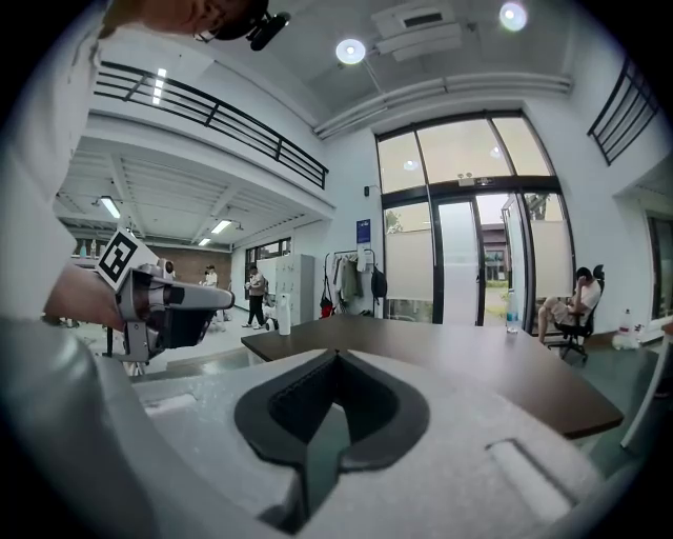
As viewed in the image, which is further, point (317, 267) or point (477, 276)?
point (317, 267)

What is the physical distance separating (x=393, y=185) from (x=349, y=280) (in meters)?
2.127

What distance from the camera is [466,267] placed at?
219.9cm

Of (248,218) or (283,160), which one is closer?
(283,160)

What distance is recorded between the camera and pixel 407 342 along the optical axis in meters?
0.636

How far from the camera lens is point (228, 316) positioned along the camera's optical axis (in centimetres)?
428.4

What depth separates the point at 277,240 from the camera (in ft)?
15.524

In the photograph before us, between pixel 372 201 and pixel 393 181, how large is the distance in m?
0.687

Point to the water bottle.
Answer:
[513, 313]

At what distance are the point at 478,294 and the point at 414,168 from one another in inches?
101.09

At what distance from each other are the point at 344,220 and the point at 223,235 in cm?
435.9

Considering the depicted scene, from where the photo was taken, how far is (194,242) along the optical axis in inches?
180.15

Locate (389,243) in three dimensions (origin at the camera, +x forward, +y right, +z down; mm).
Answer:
(2959, 1000, -531)

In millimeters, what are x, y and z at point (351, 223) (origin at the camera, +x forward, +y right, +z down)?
(3092, 282, -948)

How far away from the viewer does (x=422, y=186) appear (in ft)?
8.336

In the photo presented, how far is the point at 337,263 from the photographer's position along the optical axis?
2.739m

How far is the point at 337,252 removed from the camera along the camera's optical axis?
311.6cm

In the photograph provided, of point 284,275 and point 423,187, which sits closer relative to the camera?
point 423,187
